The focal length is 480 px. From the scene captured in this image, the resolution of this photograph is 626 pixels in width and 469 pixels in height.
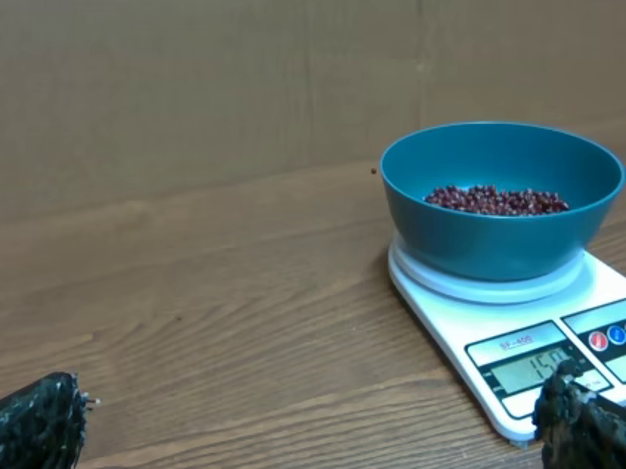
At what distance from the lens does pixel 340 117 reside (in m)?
0.61

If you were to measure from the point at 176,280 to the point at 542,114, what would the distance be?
56.1 cm

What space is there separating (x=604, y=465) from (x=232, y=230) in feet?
1.47

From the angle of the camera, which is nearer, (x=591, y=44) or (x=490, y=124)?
(x=490, y=124)

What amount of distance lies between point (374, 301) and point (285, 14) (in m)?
0.35

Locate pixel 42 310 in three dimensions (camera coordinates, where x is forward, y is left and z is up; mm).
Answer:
(411, 232, -65)

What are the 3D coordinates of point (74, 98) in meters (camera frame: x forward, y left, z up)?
(0.527, 0.263, 0.151)

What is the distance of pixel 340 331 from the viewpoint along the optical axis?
14.00 inches

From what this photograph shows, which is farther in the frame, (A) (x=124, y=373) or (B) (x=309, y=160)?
(B) (x=309, y=160)

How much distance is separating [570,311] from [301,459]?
0.658ft

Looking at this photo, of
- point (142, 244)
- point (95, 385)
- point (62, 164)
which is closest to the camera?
point (95, 385)

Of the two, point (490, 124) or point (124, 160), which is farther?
point (124, 160)

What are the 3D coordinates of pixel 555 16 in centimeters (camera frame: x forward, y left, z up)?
(61.8, -31.8, 28.6)

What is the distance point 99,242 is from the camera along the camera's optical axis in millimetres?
505

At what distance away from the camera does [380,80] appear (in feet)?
1.97

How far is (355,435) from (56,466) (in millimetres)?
217

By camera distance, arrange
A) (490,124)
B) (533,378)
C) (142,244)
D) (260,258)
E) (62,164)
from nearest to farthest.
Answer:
(533,378) → (490,124) → (260,258) → (142,244) → (62,164)

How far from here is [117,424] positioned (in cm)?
30.1

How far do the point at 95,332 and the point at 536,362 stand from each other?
1.054 ft

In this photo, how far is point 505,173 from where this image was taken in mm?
418

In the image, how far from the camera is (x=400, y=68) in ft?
1.97

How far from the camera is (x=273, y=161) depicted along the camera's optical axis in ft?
2.03

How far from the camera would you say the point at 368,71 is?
593 mm
